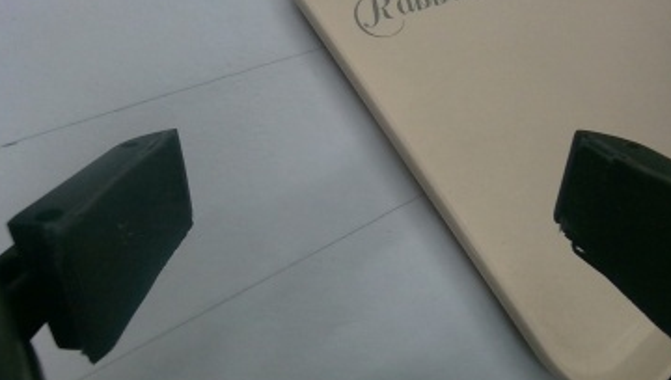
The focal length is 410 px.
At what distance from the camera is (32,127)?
15.9 cm

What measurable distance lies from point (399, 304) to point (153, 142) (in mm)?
118

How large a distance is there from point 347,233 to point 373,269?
0.71 inches

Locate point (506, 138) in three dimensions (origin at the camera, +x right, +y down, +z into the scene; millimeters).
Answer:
(87, -26, 204)

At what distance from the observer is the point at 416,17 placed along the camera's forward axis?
0.722 ft

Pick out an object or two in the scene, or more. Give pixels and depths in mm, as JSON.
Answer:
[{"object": "tray", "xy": [554, 101], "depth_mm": 220}]

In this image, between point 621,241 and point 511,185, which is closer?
point 621,241

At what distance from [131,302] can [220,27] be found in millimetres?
157

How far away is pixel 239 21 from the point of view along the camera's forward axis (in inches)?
7.86

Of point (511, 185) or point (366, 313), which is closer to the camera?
point (366, 313)

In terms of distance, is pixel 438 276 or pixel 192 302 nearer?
pixel 192 302

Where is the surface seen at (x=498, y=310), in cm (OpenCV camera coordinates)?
(7.0, 5.2, 17.2)

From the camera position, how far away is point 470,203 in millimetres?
186

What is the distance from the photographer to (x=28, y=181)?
15.2cm

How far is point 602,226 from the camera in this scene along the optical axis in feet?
0.261

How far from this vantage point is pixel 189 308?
0.483ft

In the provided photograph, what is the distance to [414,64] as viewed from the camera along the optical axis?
0.684ft
